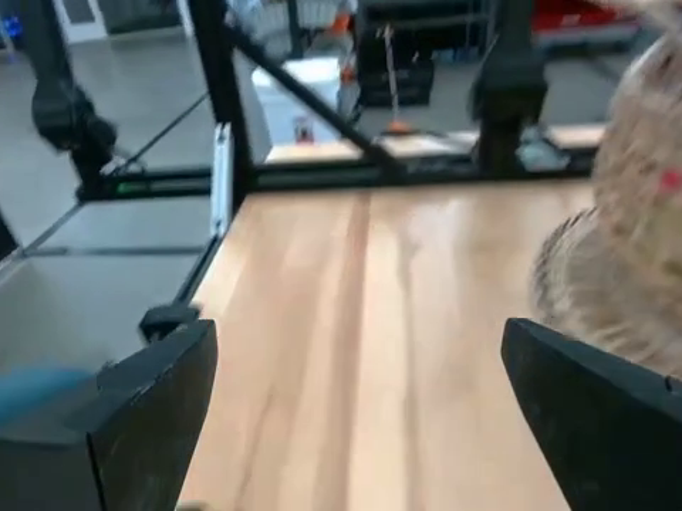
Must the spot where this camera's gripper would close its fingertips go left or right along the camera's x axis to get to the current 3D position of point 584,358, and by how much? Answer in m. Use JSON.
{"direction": "right", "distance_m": 0.039}

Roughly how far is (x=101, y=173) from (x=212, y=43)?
27.7 cm

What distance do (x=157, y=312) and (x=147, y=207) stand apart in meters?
2.222

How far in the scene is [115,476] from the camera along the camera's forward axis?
2.44 inches

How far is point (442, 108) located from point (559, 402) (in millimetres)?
3395

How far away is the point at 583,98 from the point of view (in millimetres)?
3165

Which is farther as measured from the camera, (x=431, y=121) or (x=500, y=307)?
(x=431, y=121)

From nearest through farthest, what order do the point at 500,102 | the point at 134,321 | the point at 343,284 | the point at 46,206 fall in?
the point at 343,284, the point at 500,102, the point at 134,321, the point at 46,206

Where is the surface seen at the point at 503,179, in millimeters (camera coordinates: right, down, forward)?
(215, -101, 624)

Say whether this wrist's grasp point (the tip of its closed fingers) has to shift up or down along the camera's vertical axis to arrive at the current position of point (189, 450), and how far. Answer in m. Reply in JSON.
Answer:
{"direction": "down", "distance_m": 0.020}

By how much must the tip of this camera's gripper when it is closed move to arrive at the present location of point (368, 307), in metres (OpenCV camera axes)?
(0.022, 0.031, 0.337)

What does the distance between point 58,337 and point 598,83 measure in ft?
12.233

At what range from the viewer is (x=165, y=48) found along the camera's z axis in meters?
5.387

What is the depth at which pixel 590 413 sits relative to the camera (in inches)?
3.12

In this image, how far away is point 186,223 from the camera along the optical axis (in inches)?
89.96

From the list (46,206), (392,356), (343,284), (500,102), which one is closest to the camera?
(392,356)

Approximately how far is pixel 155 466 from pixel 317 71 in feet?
7.677

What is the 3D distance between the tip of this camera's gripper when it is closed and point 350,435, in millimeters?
252

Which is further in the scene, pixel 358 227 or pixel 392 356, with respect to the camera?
pixel 358 227

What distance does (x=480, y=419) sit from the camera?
1.109ft

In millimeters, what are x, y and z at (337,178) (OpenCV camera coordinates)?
(-6, -108, 645)

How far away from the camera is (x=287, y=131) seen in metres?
2.268

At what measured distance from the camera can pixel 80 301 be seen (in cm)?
184.2

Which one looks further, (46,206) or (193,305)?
(46,206)

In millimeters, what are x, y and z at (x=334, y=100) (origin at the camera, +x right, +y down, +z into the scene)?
(-35, -768, 2269)

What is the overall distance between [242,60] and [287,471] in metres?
0.486

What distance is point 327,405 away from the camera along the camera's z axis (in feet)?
1.174
